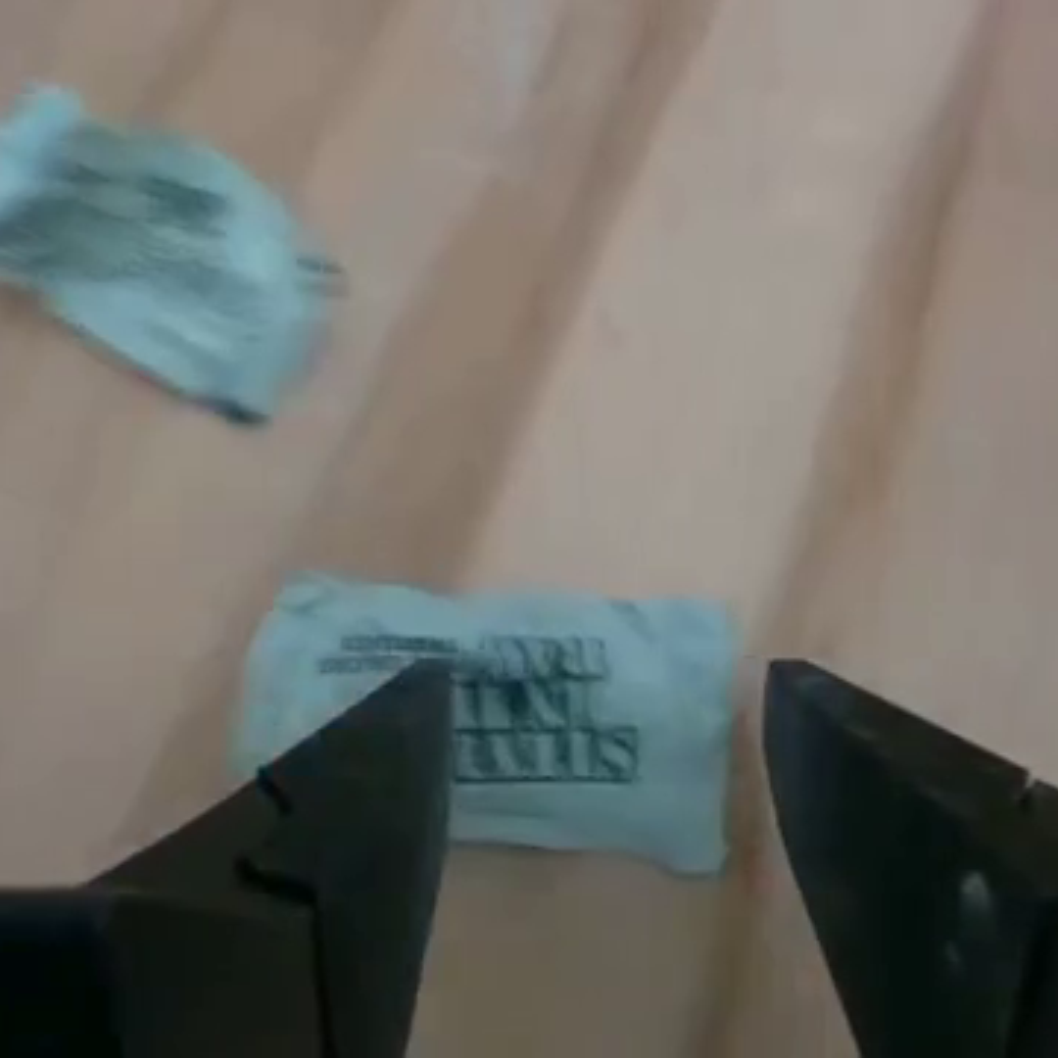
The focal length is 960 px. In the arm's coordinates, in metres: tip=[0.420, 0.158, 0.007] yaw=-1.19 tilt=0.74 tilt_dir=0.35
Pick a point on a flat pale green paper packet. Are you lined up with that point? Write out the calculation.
Flat pale green paper packet: at (495, 721)
Where the gripper would land if it went straight down: (604, 711)
Error right in the picture ≈ -0.013 m
Error up in the picture ≈ -0.001 m
Picture right, in the arm's axes = (cos(yaw), sin(yaw)) = (cos(-1.19), sin(-1.19)) = (0.372, -0.928)
Picture up, in the arm's axes = (-sin(yaw), cos(yaw)) = (0.928, 0.372)
Move = error right × picture right + error up × picture up = -0.013 × (0.372, -0.928) + (-0.001) × (0.928, 0.372) = (-0.006, 0.012) m
Target = tip + move = (0.420, 0.158) + (-0.006, 0.012) = (0.414, 0.170) m
Length of the move = √((-0.006)² + 0.012²) = 0.013 m
Lined up (within 0.02 m)? 0.013 < 0.02, so yes
